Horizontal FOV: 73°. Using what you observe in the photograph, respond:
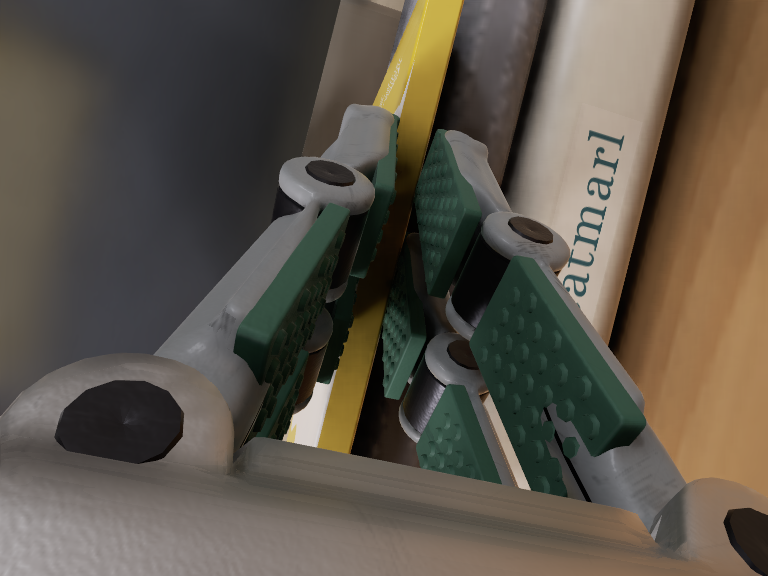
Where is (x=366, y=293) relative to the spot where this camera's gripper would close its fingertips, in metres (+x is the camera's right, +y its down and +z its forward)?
(-0.006, 0.013, 0.007)

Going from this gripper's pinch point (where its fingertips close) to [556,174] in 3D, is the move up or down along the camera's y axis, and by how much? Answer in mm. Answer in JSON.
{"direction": "up", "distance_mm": 25}

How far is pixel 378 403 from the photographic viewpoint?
0.165m

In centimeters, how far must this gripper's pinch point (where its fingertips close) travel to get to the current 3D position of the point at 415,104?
3.7

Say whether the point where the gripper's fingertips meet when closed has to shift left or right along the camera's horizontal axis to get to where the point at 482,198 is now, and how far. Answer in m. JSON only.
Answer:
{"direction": "right", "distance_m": 0.018}

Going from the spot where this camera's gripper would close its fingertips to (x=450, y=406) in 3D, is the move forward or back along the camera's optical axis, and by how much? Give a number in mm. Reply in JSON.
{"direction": "back", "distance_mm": 31}

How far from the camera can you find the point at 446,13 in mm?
136

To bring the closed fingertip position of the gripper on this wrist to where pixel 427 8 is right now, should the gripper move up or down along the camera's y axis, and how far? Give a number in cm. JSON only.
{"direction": "up", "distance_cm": 6.1}

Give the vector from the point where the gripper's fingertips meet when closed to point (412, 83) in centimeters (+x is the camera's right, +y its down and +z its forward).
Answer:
(0.6, -4.1, 0.7)

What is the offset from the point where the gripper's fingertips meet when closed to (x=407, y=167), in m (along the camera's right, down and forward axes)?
(0.005, -0.019, 0.007)

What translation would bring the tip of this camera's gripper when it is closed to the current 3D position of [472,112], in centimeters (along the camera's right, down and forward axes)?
(2.7, -4.3, 3.5)

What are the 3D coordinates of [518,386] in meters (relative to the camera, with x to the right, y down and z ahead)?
(0.020, 0.015, 0.077)

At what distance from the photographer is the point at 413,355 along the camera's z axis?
0.112 meters

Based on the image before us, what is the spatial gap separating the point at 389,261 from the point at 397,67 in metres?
0.073

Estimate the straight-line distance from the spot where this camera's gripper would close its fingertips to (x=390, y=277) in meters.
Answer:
0.012

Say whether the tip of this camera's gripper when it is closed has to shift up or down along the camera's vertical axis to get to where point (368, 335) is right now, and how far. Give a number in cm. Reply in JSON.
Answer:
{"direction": "down", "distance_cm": 2.4}

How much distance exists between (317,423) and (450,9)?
0.114 meters

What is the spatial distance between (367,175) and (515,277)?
0.114ft

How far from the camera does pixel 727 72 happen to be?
172 millimetres

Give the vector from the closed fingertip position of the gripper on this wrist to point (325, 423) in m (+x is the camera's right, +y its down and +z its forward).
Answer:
(-0.016, 0.047, 0.006)
